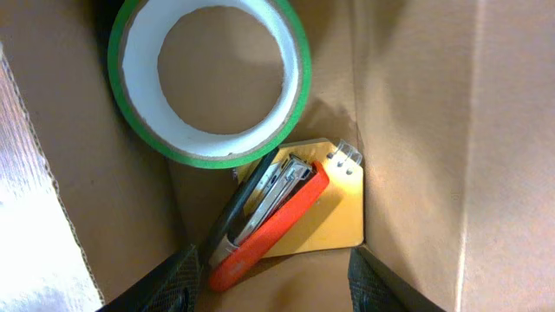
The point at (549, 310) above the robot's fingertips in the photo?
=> No.
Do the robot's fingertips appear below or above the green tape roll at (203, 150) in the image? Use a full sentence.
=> The robot's fingertips appear below the green tape roll at (203, 150) in the image.
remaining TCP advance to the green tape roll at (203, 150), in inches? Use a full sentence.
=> Along the tool axis, the green tape roll at (203, 150) sits beyond the tool tip by 2.3 in.
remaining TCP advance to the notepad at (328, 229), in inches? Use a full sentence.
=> Along the tool axis, the notepad at (328, 229) sits beyond the tool tip by 3.3 in.
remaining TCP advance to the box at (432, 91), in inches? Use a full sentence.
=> Along the tool axis, the box at (432, 91) sits beyond the tool tip by 1.5 in.
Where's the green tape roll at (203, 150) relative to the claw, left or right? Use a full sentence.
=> With the gripper as reference, the green tape roll at (203, 150) sits to the left.
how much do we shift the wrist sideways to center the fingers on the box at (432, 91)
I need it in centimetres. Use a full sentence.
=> I need to move sideways to line up with the box at (432, 91), and the move is 6.2 cm to the right.
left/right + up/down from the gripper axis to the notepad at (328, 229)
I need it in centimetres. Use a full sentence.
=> The sideways and vertical offset from the gripper's axis to the notepad at (328, 229) is 3.6 cm to the right and 5.5 cm down.
